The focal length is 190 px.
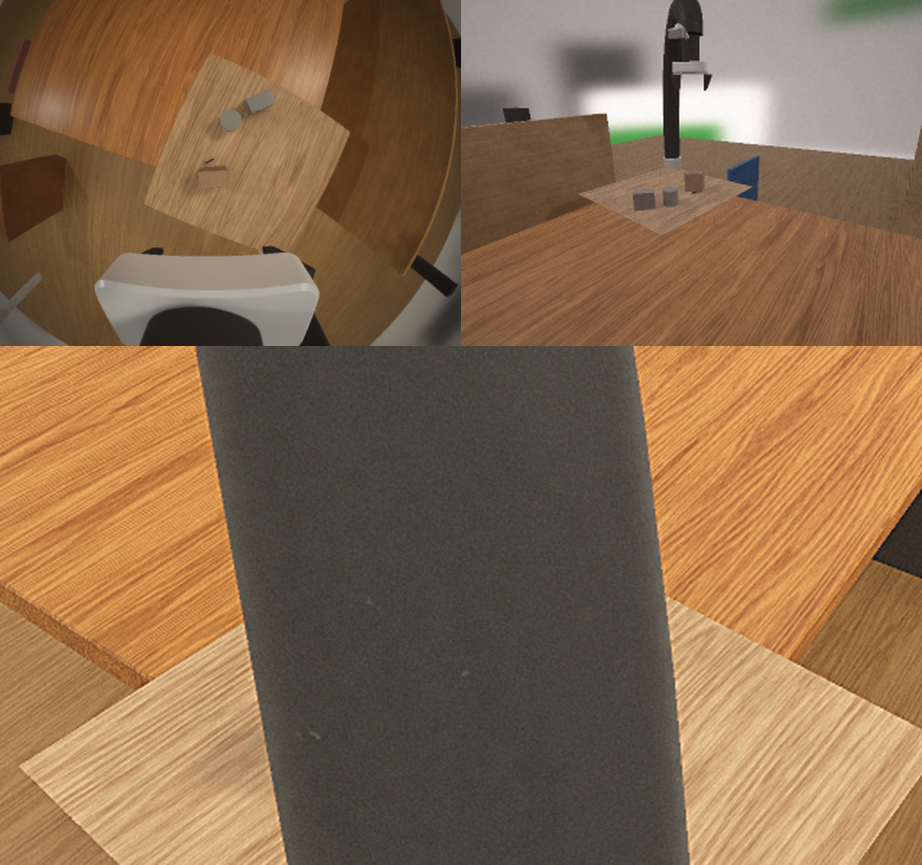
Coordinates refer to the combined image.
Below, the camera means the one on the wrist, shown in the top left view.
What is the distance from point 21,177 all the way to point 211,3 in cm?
136.0

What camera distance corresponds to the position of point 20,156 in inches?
42.11

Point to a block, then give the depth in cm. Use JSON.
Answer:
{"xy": [259, 102], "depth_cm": 39.0}

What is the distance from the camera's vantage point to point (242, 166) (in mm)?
466

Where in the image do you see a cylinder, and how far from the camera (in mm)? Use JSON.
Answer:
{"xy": [230, 120], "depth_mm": 398}

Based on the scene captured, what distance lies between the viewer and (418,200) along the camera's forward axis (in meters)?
0.33

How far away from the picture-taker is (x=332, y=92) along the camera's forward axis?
94.3 centimetres

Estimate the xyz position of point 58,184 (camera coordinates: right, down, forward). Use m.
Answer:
(-1.369, 0.067, 1.090)

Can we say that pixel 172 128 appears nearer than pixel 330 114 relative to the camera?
Yes

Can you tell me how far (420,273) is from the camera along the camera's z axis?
840 millimetres

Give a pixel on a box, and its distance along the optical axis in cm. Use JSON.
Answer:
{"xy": [213, 177], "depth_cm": 39.8}

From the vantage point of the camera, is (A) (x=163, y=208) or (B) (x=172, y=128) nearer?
(B) (x=172, y=128)

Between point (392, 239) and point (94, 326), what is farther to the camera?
point (94, 326)

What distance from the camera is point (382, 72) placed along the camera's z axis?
21.41 inches

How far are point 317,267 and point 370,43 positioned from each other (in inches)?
67.92

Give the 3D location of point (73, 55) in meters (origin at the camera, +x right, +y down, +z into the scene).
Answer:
(-0.467, -0.368, 0.365)

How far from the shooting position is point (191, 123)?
438 millimetres

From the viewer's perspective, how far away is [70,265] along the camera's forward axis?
51.56 inches

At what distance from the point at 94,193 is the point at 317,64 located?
156.9 cm

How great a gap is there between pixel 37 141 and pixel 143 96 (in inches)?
64.30
